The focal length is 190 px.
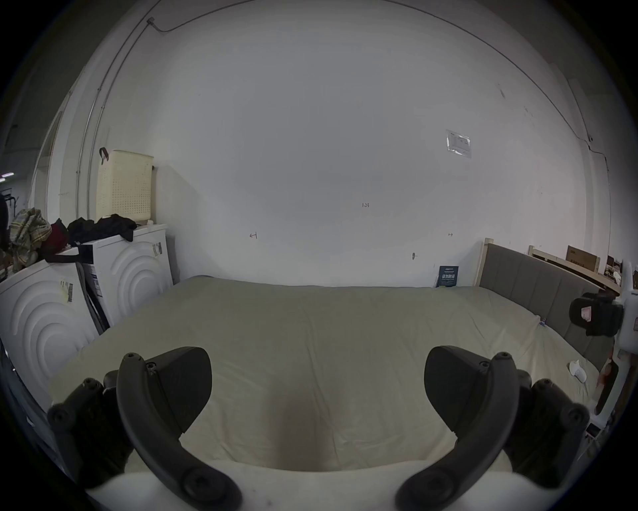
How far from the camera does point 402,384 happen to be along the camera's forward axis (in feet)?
1.30

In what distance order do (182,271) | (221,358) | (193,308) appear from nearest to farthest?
(221,358) → (193,308) → (182,271)

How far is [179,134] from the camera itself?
0.90m

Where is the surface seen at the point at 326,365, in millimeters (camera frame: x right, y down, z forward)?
(22, 309, 478)

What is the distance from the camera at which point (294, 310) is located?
2.534 ft

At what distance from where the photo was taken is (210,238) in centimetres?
107.6

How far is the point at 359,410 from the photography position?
13.10 inches

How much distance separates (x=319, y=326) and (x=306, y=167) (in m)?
0.81

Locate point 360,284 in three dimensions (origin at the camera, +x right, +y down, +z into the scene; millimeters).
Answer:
(250, 171, 1122)

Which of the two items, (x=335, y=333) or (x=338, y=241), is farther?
(x=338, y=241)

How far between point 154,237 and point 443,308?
1.62 metres

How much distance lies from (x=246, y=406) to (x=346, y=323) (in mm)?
471

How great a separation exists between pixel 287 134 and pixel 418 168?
0.80 m

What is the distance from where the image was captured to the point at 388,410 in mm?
324

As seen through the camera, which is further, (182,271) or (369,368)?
(182,271)

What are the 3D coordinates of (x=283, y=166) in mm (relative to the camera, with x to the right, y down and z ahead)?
(-197, -505, 972)

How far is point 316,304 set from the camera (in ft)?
2.75

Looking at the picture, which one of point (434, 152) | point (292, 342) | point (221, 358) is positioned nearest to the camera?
point (221, 358)

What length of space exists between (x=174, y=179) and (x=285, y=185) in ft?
2.68

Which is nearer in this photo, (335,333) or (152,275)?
(335,333)

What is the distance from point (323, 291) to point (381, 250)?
422mm

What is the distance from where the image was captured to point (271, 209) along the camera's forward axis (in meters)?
1.03

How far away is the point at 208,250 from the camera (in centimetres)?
109.5
